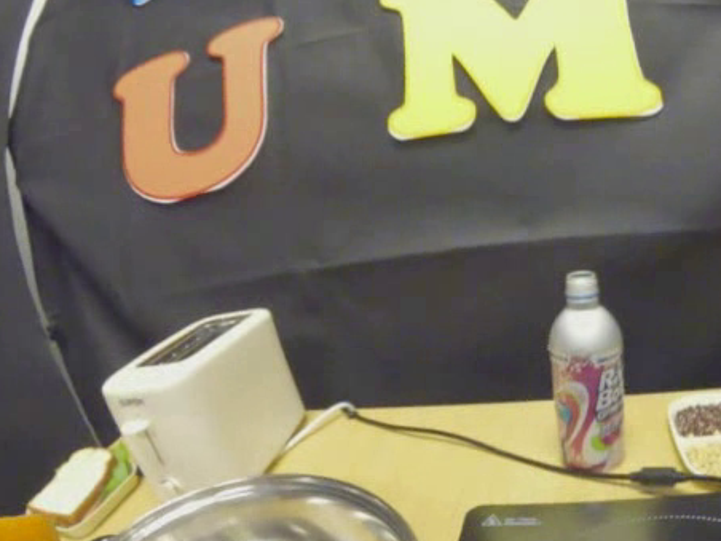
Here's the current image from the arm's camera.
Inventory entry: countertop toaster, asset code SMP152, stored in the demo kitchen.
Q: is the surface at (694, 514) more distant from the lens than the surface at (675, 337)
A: Nope.
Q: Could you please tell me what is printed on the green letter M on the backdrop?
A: The letter M is yellow rather than green, and no printing is visible on it.
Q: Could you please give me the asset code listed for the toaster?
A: The asset code listed for the toaster is SMP152.
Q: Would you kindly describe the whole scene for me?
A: A light wooden table stands in front of a black cloth backdrop decorated with large colourful letters. On the table are a white toaster, a silver bottle with a colourful label, a sandwich-like item on a dish, and a shiny round metal item in the foreground. A dark cord runs across the table, and a flat black panel and a pale divided dish are at the right.
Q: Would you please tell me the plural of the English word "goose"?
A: Geese
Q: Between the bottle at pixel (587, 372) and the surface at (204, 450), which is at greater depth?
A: The surface at (204, 450).
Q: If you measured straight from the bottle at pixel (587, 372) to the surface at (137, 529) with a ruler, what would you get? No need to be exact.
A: About 0.40 meters.
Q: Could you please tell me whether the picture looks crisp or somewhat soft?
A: The picture looks somewhat soft, with fine details such as small print hard to make out.
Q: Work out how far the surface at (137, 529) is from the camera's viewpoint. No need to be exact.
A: About 0.33 meters.
